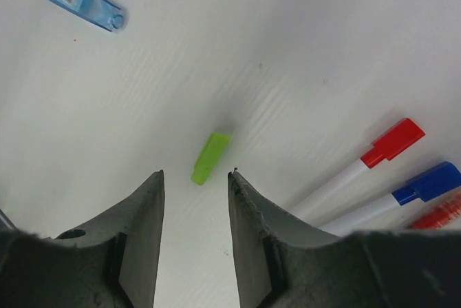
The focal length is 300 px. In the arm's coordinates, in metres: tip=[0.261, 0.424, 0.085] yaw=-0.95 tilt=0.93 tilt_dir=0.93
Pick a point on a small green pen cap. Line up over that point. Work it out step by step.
Small green pen cap: pixel (210, 158)
Where the gripper would land: (233, 165)
Offset right in the image ~ -0.015 m
Offset up in the image ~ 0.005 m
Image right, in the arm's axes = (cos(yaw), sin(yaw)) = (cos(-0.95), sin(-0.95)) = (0.582, -0.813)
Image up, in the arm's axes = (-sin(yaw), cos(yaw)) = (0.813, 0.582)
Move = offset right * image right + offset up * image up = -0.015 * (0.582, -0.813) + 0.005 * (0.813, 0.582) = (-0.005, 0.015) m
Target = tip + move = (0.261, 0.424) + (-0.005, 0.015) = (0.256, 0.439) m
Length of the move = sqrt((-0.005)**2 + 0.015**2) = 0.016 m
Lined up already (within 0.02 m)? 0.016 < 0.02, so yes
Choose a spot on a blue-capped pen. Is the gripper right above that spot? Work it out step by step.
Blue-capped pen: pixel (403, 191)
Where the gripper would land: (233, 165)
Offset right in the image ~ 0.103 m
Offset up in the image ~ -0.011 m
Image right, in the arm's axes = (cos(yaw), sin(yaw)) = (cos(-0.95), sin(-0.95)) = (0.582, -0.813)
Image up, in the arm's axes = (-sin(yaw), cos(yaw)) = (0.813, 0.582)
Move = offset right * image right + offset up * image up = 0.103 * (0.582, -0.813) + (-0.011) * (0.813, 0.582) = (0.051, -0.090) m
Target = tip + move = (0.261, 0.424) + (0.051, -0.090) = (0.312, 0.334) m
Length of the move = sqrt(0.051**2 + (-0.090)**2) = 0.103 m
Lined up (within 0.02 m)? 0.103 >= 0.02, so no
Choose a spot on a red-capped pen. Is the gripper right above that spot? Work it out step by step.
Red-capped pen: pixel (362, 164)
Where the gripper would land: (233, 165)
Offset right in the image ~ 0.082 m
Offset up in the image ~ 0.004 m
Image right, in the arm's axes = (cos(yaw), sin(yaw)) = (cos(-0.95), sin(-0.95)) = (0.582, -0.813)
Image up, in the arm's axes = (-sin(yaw), cos(yaw)) = (0.813, 0.582)
Move = offset right * image right + offset up * image up = 0.082 * (0.582, -0.813) + 0.004 * (0.813, 0.582) = (0.051, -0.064) m
Target = tip + move = (0.261, 0.424) + (0.051, -0.064) = (0.312, 0.360) m
Length of the move = sqrt(0.051**2 + (-0.064)**2) = 0.082 m
Lined up (within 0.02 m)? 0.082 >= 0.02, so no
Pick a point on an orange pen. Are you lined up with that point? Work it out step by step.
Orange pen: pixel (448, 208)
Where the gripper would land: (233, 165)
Offset right in the image ~ 0.124 m
Offset up in the image ~ -0.019 m
Image right, in the arm's axes = (cos(yaw), sin(yaw)) = (cos(-0.95), sin(-0.95)) = (0.582, -0.813)
Image up, in the arm's axes = (-sin(yaw), cos(yaw)) = (0.813, 0.582)
Move = offset right * image right + offset up * image up = 0.124 * (0.582, -0.813) + (-0.019) * (0.813, 0.582) = (0.057, -0.112) m
Target = tip + move = (0.261, 0.424) + (0.057, -0.112) = (0.318, 0.312) m
Length of the move = sqrt(0.057**2 + (-0.112)**2) = 0.126 m
Lined up (within 0.02 m)? 0.126 >= 0.02, so no
